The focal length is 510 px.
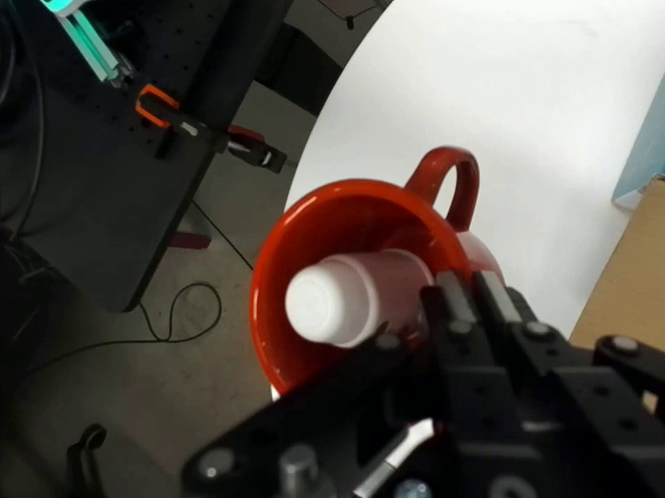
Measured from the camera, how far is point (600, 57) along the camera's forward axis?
16.13 inches

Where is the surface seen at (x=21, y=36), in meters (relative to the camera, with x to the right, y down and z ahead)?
(-0.320, -0.221, 0.555)

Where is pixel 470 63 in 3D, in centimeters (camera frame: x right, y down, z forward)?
(12.5, -16.9, 45.2)

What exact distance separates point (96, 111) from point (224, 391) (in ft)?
3.80

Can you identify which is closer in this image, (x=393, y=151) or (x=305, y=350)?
(x=305, y=350)

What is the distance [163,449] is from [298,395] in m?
1.72

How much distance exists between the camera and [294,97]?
67.2 centimetres

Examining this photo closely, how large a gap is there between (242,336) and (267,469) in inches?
57.29

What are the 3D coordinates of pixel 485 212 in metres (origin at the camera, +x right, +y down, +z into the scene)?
(0.137, -0.033, 0.447)

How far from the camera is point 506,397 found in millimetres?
94

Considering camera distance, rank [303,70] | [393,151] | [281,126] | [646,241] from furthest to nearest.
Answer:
1. [281,126]
2. [303,70]
3. [393,151]
4. [646,241]

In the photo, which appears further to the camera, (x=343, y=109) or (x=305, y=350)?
(x=343, y=109)

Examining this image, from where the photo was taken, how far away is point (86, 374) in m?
1.75

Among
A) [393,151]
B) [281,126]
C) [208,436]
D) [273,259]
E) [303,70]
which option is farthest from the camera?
[208,436]

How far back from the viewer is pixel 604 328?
0.29 meters

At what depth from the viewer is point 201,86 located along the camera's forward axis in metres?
0.48

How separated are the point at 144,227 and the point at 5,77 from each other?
0.24 meters

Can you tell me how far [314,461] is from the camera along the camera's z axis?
89 mm

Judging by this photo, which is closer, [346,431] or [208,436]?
[346,431]

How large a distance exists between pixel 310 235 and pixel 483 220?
279 mm

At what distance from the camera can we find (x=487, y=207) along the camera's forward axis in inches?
17.57

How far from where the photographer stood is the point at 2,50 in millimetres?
570

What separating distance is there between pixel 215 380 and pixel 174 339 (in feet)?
0.62
